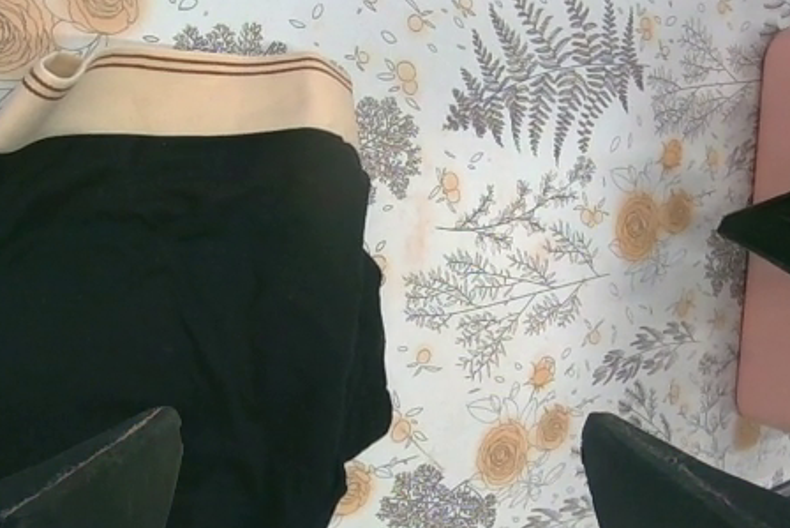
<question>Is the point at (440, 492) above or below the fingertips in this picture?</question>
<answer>below</answer>
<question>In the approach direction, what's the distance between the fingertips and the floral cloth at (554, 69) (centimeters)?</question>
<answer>28.7 centimeters</answer>
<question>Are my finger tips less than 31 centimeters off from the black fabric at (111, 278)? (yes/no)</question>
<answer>yes</answer>
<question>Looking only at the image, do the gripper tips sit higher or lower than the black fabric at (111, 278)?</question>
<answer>lower</answer>
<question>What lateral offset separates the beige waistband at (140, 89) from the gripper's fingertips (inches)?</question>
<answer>3.9 inches to the left</answer>
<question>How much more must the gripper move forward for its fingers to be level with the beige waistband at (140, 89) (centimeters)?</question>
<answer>17.0 centimeters</answer>
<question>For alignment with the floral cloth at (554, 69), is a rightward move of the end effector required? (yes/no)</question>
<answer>yes</answer>
